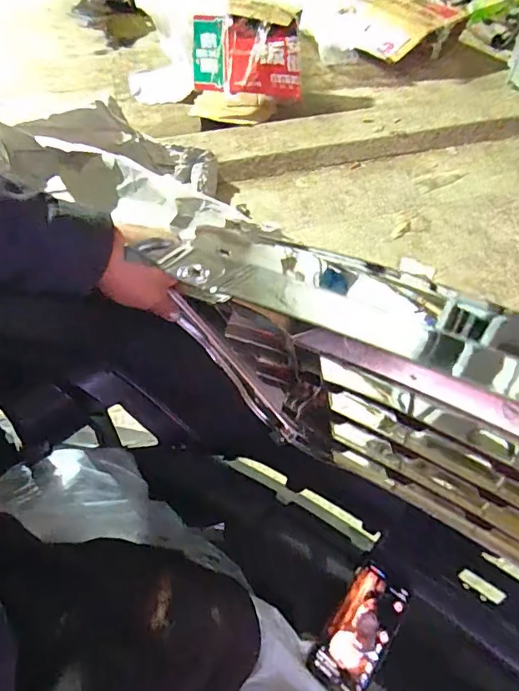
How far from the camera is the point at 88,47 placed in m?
1.92

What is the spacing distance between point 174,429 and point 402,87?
1.46m

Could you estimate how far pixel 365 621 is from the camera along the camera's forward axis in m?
0.70

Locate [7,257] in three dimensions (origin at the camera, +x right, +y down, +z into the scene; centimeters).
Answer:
(-21.6, -7.7, 40.0)

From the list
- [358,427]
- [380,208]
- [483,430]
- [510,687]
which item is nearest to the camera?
[483,430]

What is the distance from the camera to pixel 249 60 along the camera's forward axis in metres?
1.43

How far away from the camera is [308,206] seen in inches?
49.51

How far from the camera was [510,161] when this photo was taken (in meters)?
1.33

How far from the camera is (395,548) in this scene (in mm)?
710

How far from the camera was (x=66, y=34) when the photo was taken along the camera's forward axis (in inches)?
78.99

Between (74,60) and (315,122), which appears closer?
(315,122)

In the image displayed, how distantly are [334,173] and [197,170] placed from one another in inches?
15.06

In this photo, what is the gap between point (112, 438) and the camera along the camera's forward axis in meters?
0.69

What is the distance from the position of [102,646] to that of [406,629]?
425mm

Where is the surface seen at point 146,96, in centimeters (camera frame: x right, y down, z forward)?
(-43.3, -95.6, 174.1)

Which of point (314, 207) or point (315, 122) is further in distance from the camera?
point (315, 122)

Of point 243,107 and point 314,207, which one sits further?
point 243,107

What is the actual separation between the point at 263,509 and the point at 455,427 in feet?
1.31

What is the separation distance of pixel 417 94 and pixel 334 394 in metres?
1.42

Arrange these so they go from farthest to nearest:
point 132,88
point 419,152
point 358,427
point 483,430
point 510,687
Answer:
1. point 132,88
2. point 419,152
3. point 510,687
4. point 358,427
5. point 483,430

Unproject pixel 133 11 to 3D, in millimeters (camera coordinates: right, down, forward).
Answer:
(-539, -1427, 1900)

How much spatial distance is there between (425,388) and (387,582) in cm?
41.7

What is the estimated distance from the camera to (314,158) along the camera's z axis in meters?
1.34
